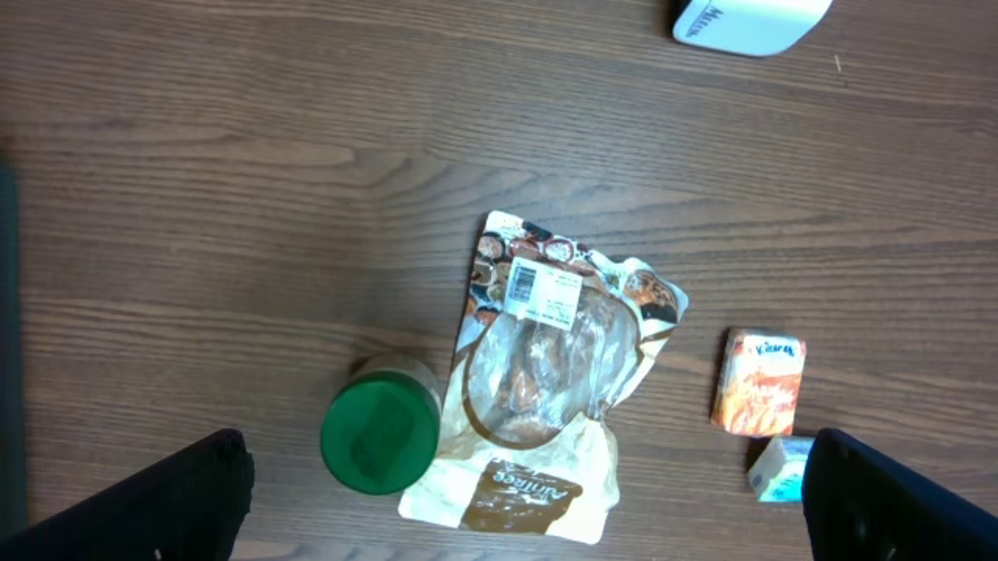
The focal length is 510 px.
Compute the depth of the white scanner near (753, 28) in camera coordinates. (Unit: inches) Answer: 13.5 in
